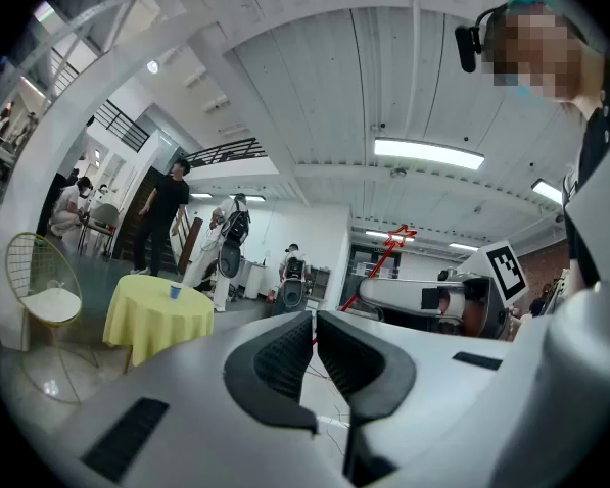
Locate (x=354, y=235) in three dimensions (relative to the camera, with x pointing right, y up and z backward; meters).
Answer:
(1.479, 0.257, -4.501)

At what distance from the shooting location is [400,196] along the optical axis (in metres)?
2.42

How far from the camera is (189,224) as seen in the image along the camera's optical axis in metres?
3.03

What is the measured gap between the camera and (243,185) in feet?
11.82

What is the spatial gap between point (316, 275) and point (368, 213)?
1.87 meters

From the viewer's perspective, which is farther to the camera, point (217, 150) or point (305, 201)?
point (217, 150)

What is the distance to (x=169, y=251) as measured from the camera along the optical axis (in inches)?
105.91

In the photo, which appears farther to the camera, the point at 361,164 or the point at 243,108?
the point at 361,164

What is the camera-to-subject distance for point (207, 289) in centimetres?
210.3

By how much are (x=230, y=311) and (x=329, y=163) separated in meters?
2.58

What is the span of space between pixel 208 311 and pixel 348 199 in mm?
2987

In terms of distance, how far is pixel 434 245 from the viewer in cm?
361.3

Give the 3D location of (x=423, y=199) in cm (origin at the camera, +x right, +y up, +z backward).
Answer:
(210.4, 77.8, -225.1)

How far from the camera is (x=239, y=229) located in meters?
1.86

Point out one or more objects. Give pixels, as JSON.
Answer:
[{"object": "star stick", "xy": [379, 264]}]

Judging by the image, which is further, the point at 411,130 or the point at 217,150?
the point at 217,150

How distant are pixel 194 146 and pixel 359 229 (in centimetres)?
794.4

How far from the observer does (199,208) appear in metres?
4.88
